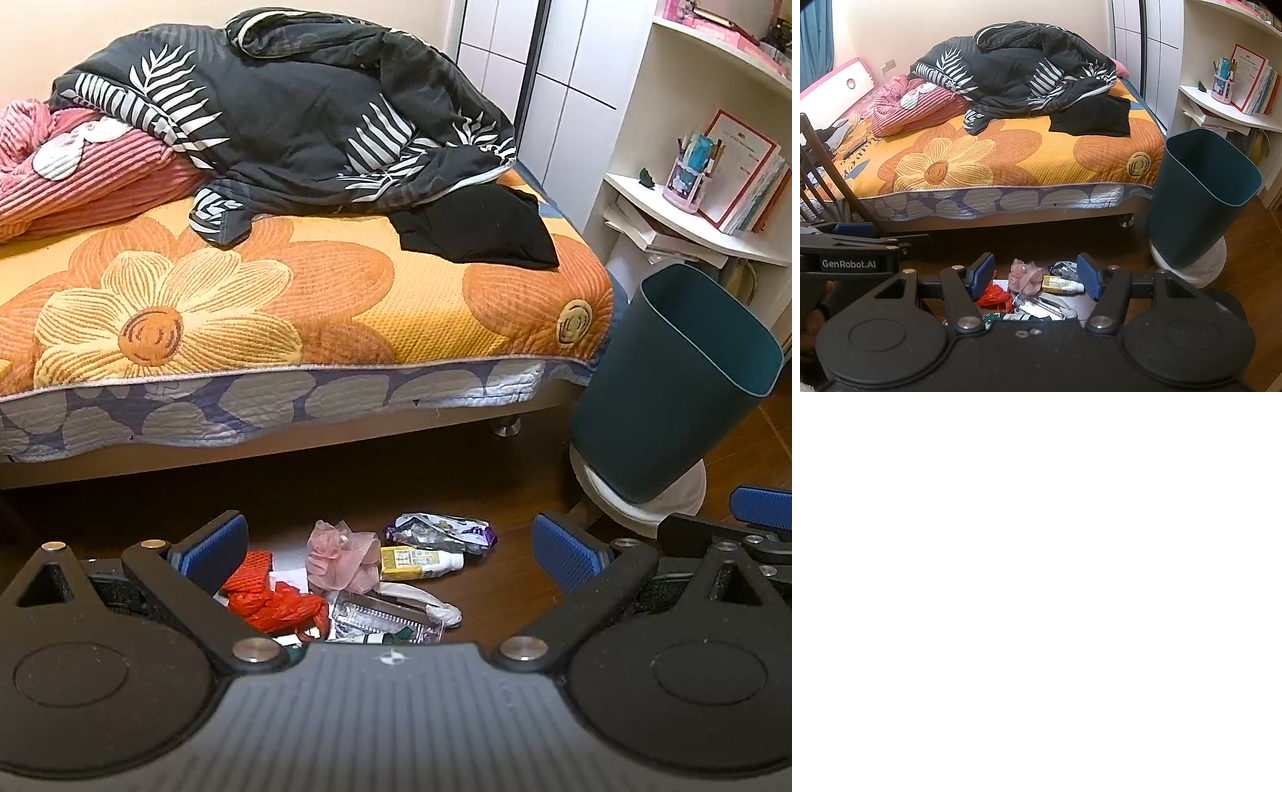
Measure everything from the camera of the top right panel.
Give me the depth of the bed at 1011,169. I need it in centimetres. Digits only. 54.3
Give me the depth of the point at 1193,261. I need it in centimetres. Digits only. 46.9
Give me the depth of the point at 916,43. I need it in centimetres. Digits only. 131.3
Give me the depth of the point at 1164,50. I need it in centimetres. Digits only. 79.4
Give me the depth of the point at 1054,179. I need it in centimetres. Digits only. 54.5
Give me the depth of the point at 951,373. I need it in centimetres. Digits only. 3.6
